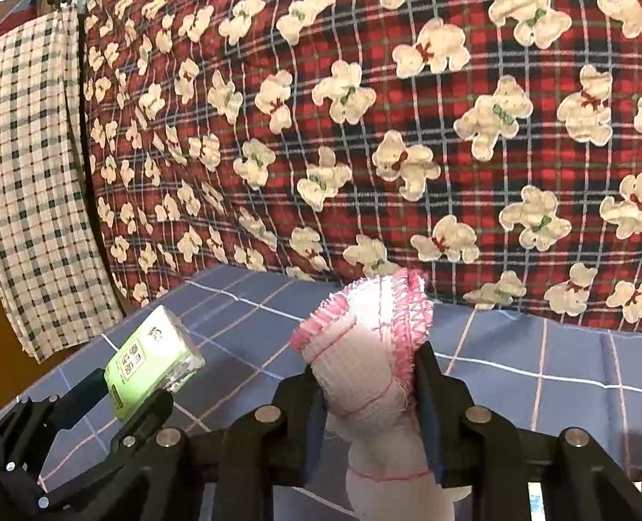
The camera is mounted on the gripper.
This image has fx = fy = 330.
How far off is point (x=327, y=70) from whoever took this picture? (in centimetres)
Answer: 32.2 cm
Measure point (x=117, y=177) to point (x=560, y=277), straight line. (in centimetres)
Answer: 90.5 cm
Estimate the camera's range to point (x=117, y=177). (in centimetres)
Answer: 70.5 cm
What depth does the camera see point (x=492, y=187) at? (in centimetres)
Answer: 29.2 cm
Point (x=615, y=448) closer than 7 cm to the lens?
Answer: No
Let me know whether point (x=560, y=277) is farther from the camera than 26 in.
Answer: No
